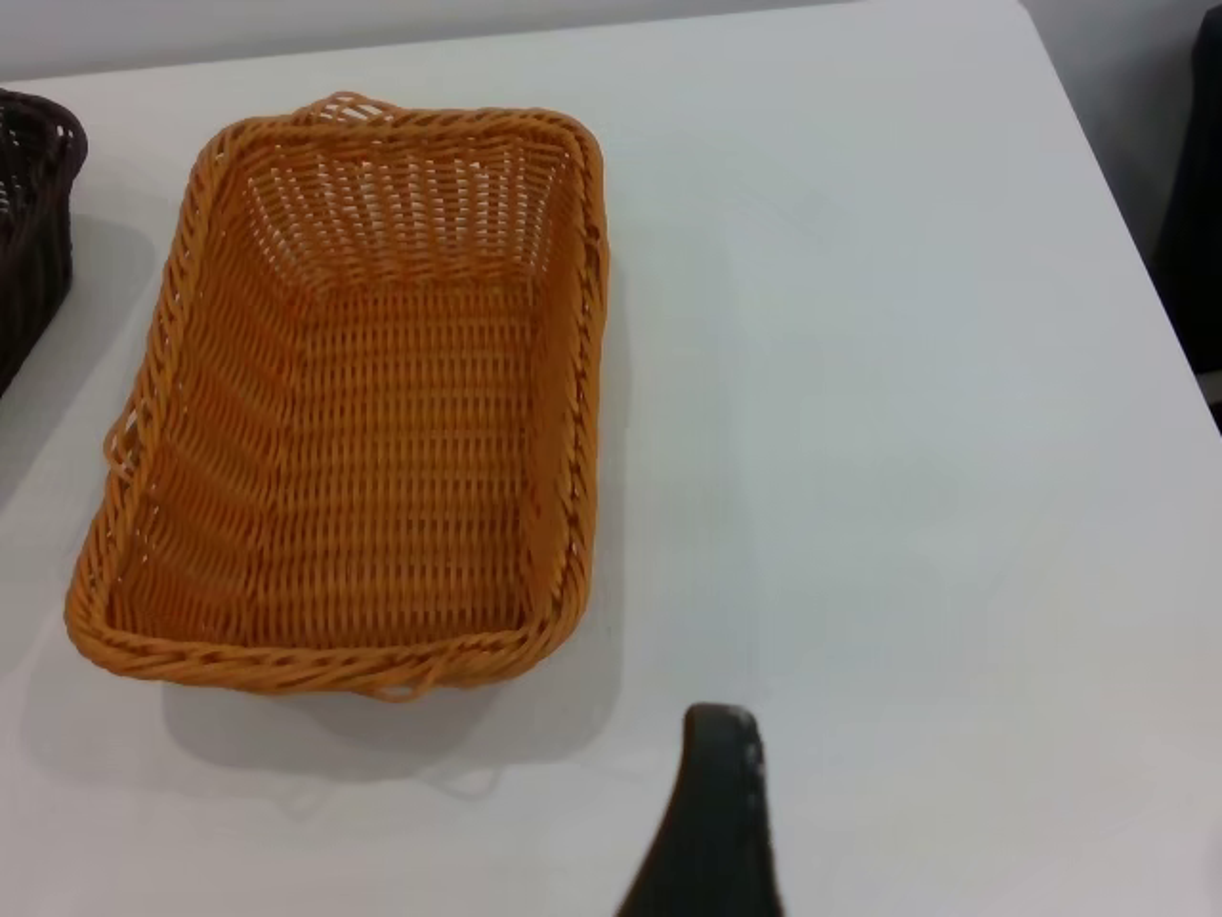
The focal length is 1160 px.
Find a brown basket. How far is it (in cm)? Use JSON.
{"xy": [352, 402], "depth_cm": 57.7}
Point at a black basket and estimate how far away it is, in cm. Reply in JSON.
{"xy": [35, 209], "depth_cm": 57.4}
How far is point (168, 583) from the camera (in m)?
0.477
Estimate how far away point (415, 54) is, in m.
0.717
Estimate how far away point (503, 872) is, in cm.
45.2
